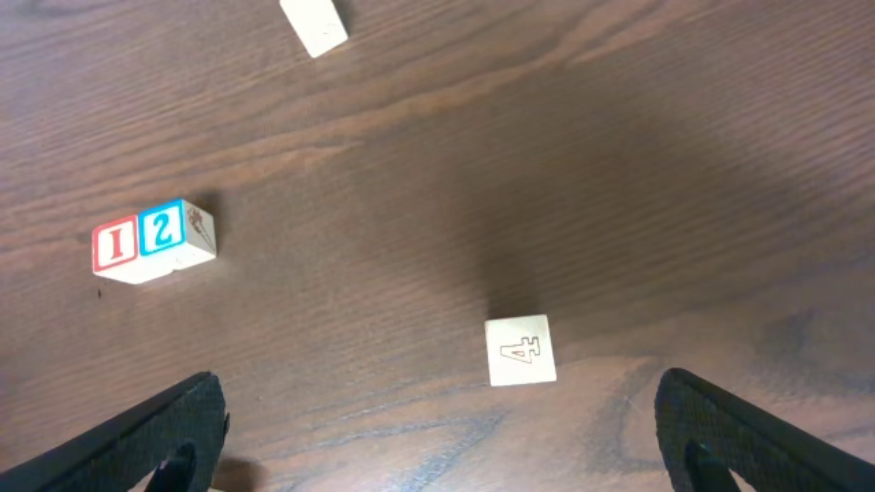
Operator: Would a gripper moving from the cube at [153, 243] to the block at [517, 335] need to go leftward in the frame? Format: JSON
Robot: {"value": "no"}
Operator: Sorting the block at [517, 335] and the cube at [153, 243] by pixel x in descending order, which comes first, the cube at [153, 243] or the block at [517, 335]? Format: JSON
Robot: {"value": "the block"}
